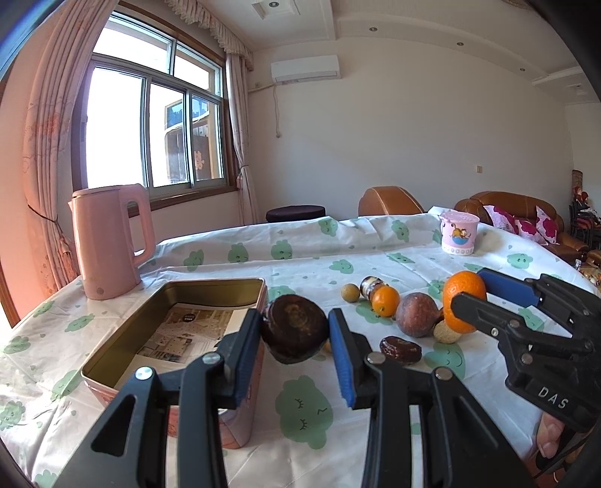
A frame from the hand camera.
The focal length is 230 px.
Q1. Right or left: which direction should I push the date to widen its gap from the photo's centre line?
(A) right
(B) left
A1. A

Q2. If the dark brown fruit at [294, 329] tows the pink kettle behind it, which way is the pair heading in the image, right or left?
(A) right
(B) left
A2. A

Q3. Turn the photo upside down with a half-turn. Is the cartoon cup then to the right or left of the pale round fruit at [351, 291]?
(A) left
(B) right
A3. A

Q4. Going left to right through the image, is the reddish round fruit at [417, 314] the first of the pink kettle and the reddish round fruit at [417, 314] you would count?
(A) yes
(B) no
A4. B

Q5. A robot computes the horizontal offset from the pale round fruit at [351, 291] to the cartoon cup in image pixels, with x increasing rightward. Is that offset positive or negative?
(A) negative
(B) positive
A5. B

